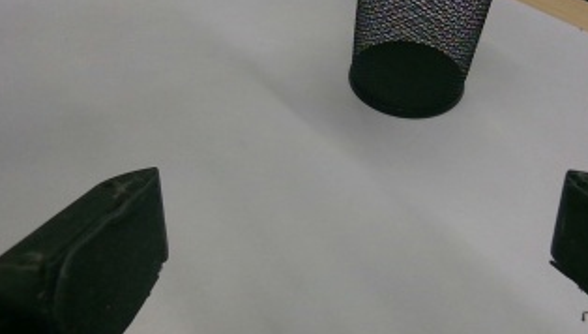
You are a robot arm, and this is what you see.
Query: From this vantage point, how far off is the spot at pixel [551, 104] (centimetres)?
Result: It's 26.7 cm away.
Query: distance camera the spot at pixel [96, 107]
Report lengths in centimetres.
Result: Approximately 28.4 cm.
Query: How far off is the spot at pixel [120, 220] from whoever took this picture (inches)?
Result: Close to 2.8 in.
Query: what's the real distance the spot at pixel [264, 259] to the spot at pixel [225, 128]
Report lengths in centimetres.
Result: approx 9.8 cm
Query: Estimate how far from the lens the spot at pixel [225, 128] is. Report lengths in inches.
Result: Looks like 10.5 in.
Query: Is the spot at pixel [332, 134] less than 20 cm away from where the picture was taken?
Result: no
